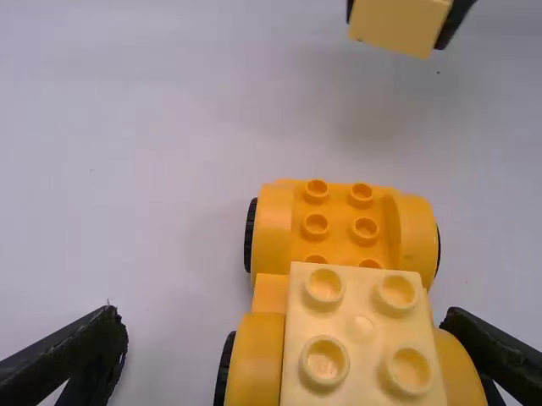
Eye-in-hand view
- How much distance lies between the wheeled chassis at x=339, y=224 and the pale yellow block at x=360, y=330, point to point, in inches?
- The distance is about 1.7 in.
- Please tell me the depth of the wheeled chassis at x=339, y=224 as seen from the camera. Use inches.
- Approximately 4.3 in.
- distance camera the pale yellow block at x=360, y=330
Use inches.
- About 2.8 in from the camera.
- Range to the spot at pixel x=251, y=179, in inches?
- Maybe 6.0 in.
